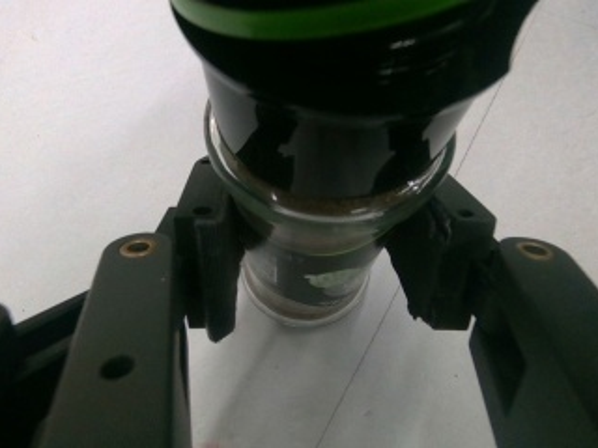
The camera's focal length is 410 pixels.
1. What's the front-to-back distance from the surface at <58, 234> to the surface at <541, 127>, relative to the camera?
2.9 cm
2. With the jar at <316, 187> as zero, what's the depth of the surface at <387, 301>?
8.3 cm
3. Please tell me whether the surface at <531, 56> or the surface at <322, 266> is farther from the camera.
the surface at <531, 56>
4. please estimate depth for the surface at <569, 163>
16.3 cm
